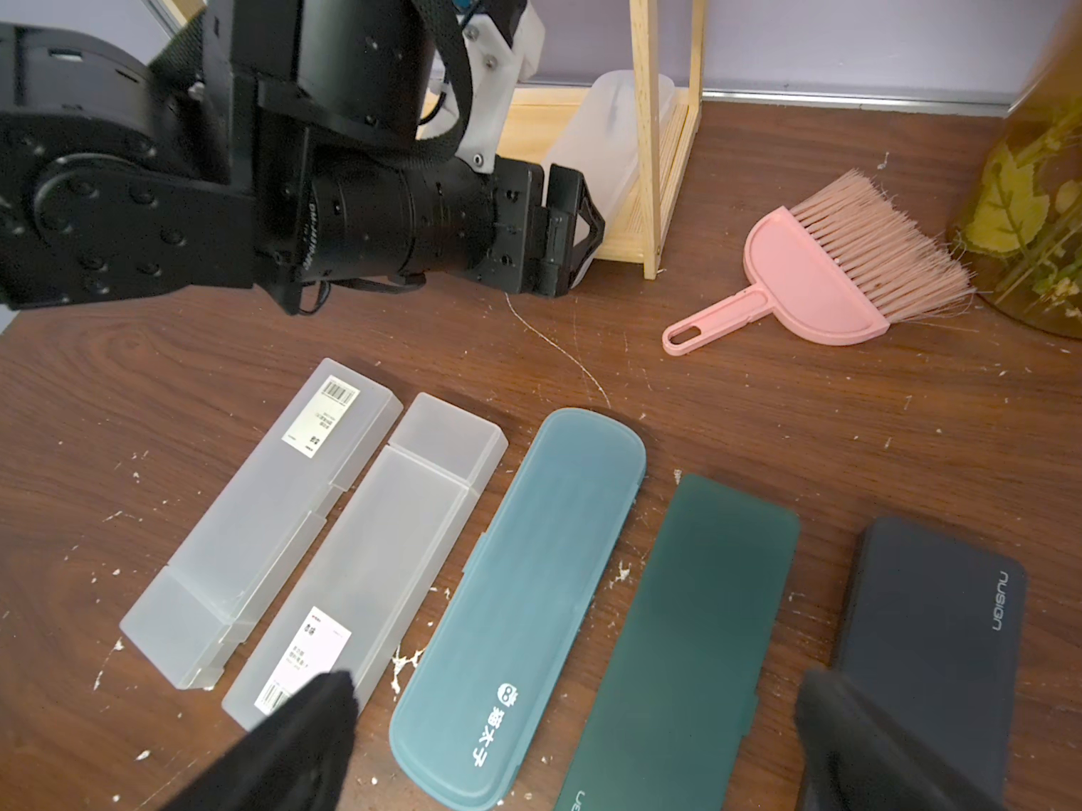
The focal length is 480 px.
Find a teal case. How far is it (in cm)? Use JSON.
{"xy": [471, 706], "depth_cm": 26.4}
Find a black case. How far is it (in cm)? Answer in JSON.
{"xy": [927, 650], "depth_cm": 23.0}
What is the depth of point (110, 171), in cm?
14.8
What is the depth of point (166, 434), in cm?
42.2
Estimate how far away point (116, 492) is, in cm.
40.4
